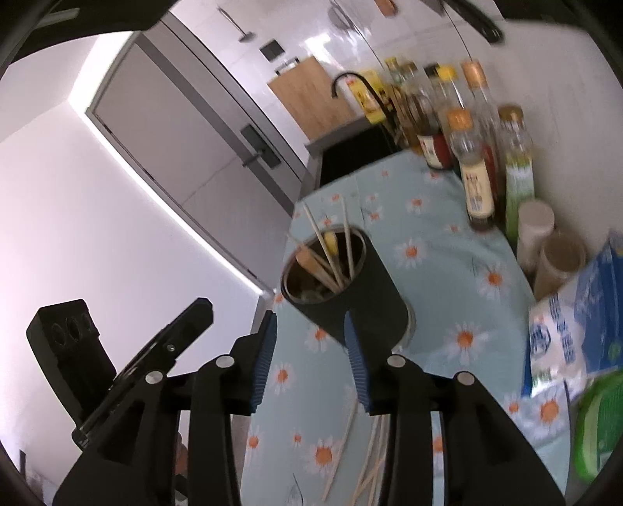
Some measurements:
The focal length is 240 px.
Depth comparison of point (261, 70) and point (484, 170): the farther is point (261, 70).
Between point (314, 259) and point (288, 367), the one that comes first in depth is point (314, 259).
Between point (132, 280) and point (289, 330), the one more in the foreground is point (289, 330).
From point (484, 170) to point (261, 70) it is 104.4 cm.
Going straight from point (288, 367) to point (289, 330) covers 7.7 cm.
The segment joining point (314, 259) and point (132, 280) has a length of 133.9 cm.
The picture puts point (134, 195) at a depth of 123.6 cm.
